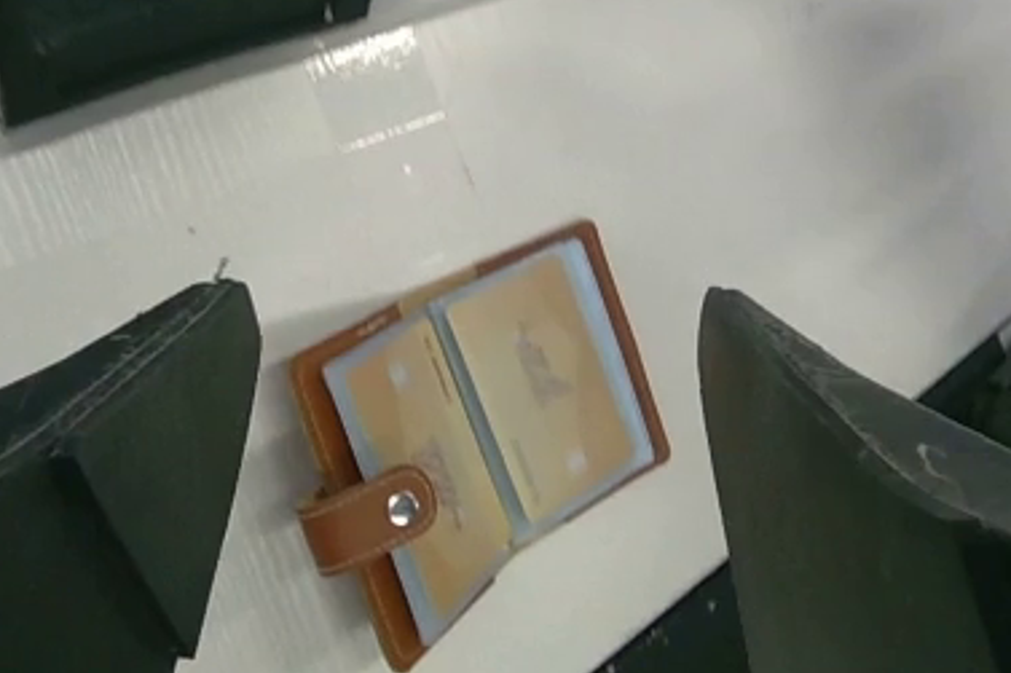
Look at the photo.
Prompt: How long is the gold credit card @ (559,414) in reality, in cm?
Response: Around 9.1 cm, longest side.

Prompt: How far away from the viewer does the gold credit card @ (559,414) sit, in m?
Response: The gold credit card @ (559,414) sits about 0.389 m away.

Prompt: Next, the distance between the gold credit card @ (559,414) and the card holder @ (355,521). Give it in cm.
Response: It comes to 11.1 cm.

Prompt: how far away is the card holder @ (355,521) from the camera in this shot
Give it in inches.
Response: Roughly 11.7 in from the viewpoint.

